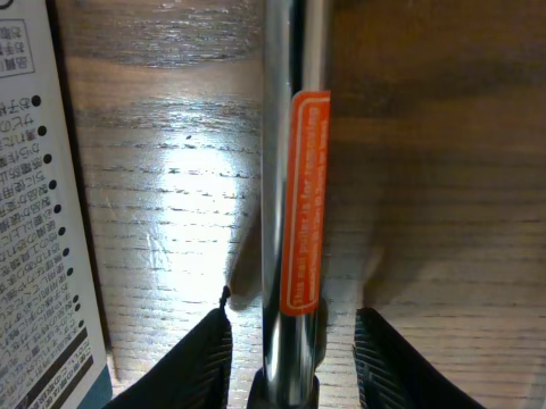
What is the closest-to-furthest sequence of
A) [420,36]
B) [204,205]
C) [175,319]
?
[420,36]
[204,205]
[175,319]

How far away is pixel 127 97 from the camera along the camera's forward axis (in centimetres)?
7.9

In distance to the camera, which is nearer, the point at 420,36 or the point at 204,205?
the point at 420,36

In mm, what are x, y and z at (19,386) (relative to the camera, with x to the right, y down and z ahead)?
(-54, 39, 82)

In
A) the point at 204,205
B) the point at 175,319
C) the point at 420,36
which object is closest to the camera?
the point at 420,36

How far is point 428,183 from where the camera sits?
0.261 feet

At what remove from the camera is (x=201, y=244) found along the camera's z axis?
95 millimetres

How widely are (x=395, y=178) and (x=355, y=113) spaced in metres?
0.017

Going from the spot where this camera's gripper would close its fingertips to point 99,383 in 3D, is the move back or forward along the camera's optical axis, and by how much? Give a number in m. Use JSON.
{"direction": "forward", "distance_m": 0.020}

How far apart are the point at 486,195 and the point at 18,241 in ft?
0.319

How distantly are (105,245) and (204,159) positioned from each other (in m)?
0.039

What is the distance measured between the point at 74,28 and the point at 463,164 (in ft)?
0.274

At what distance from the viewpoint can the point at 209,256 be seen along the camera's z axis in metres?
0.097

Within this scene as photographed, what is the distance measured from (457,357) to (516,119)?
6.9 cm

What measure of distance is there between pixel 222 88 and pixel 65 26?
3.2 cm

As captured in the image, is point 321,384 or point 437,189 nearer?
point 437,189

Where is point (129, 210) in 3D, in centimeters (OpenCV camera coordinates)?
(-3.5, 0.2, 9.3)

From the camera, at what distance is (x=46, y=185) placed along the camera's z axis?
0.078m

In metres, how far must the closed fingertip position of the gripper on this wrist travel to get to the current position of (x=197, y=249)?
0.033

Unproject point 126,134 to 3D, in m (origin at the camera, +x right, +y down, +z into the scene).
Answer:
(-0.032, -0.015, 0.083)

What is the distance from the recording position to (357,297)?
9.7 cm

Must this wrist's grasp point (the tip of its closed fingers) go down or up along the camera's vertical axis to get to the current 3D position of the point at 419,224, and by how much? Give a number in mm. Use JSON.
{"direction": "up", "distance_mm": 30}

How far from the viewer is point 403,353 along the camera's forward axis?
7.1cm

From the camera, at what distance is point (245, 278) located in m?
0.099

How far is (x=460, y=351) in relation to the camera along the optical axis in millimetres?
102

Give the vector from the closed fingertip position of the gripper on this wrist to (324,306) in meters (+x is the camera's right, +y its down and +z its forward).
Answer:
(0.010, -0.007, 0.006)
